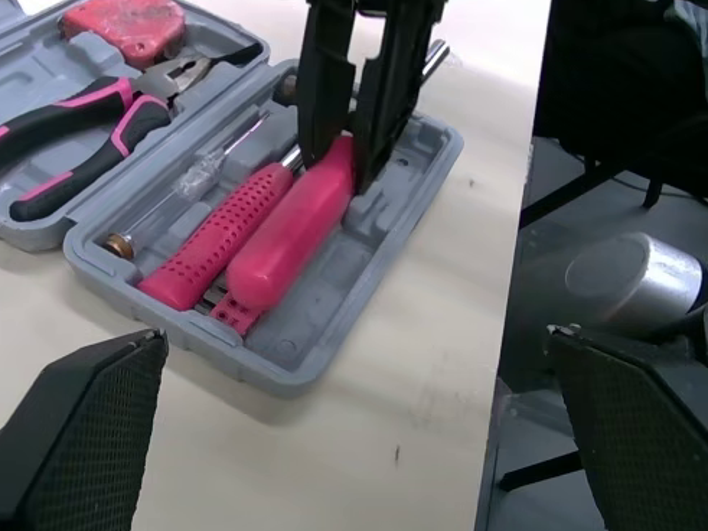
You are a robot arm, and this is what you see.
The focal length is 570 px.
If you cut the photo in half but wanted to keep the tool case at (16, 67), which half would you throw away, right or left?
Right.
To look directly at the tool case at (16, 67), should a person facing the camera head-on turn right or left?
Right.
